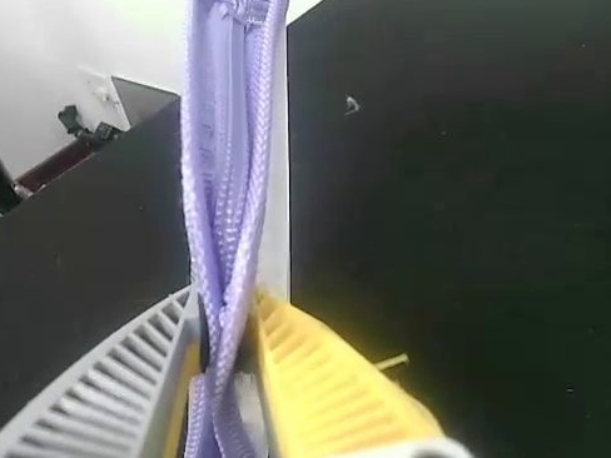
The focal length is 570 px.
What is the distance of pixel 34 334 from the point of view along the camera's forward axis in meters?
0.373

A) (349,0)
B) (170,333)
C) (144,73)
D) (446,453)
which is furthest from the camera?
(144,73)

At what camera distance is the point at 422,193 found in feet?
1.294

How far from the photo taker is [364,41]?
568mm

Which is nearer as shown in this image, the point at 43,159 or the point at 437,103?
the point at 437,103

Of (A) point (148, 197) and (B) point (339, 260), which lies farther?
(A) point (148, 197)

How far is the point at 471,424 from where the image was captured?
0.278m

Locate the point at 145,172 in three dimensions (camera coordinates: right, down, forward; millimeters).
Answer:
(-138, -49, 483)

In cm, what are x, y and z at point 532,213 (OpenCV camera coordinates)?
(13.9, -1.0, 36.1)

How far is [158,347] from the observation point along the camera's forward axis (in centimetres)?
10.7

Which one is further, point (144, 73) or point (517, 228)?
point (144, 73)

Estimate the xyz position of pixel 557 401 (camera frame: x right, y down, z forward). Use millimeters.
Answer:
(116, 79, 277)

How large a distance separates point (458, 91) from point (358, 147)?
10.0cm

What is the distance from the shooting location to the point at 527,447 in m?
0.266

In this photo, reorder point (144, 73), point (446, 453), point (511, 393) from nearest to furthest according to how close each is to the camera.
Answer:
1. point (446, 453)
2. point (511, 393)
3. point (144, 73)

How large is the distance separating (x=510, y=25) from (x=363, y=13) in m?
0.158

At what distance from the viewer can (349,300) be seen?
1.120 feet

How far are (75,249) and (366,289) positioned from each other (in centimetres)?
22.7

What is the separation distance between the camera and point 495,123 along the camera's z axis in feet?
1.418

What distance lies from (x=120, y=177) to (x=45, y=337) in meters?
0.164

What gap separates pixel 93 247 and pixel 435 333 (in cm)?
25.8

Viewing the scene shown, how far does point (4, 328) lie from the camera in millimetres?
382
